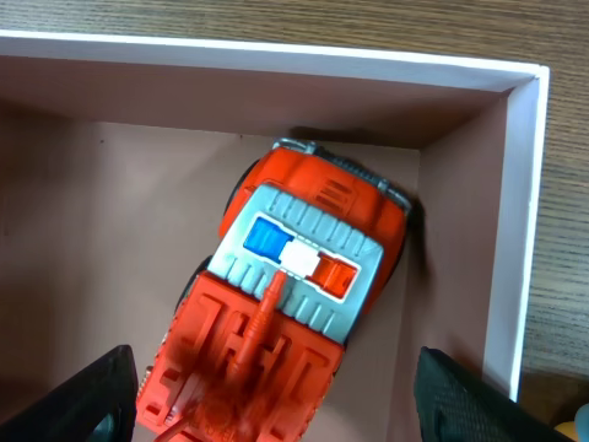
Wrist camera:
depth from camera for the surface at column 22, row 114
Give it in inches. That's 6.8 inches.
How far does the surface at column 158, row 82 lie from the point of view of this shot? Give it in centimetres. Around 11.5 centimetres.
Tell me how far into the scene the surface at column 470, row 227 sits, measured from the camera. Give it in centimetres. 11.2 centimetres or so.
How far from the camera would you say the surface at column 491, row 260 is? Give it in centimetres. Maybe 9.7 centimetres.
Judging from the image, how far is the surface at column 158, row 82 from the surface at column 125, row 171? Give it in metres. ~0.075 metres
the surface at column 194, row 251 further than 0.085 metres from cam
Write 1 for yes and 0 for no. 1
